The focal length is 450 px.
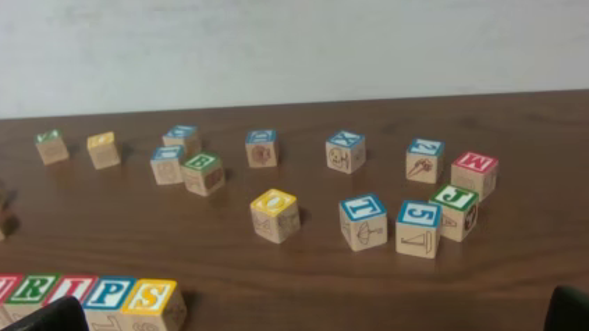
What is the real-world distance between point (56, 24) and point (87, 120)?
0.450ft

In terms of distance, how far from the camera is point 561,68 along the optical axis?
0.56 metres

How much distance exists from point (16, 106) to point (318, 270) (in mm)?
597

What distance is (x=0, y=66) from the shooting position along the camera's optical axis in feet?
2.21

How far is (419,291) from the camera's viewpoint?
31.7cm

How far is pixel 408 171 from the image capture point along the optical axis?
43.5cm

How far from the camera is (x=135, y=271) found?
0.37m

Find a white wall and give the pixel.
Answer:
(312,6)

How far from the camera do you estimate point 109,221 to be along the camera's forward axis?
0.44 metres

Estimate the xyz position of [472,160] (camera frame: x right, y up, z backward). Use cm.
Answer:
(15.9, 0.4, -39.7)

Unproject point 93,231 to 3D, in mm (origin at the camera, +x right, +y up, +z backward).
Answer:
(-188, -62, -429)

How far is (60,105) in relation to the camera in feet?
2.27

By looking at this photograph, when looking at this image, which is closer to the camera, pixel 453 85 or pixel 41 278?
pixel 41 278

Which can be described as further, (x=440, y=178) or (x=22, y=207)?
(x=22, y=207)

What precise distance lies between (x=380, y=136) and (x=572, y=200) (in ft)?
0.68

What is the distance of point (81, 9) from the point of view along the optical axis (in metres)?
0.61

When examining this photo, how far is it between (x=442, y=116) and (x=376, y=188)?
0.577ft

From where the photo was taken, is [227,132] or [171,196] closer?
[171,196]
